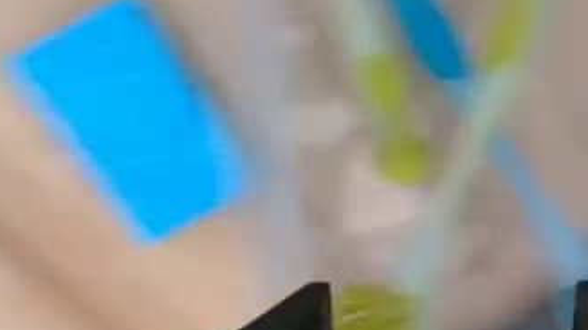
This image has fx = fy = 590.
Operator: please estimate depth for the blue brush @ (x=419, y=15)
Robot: 26.2cm
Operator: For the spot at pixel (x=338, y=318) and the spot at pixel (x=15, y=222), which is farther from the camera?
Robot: the spot at pixel (x=15, y=222)
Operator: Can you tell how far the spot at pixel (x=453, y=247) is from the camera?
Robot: 33.4cm
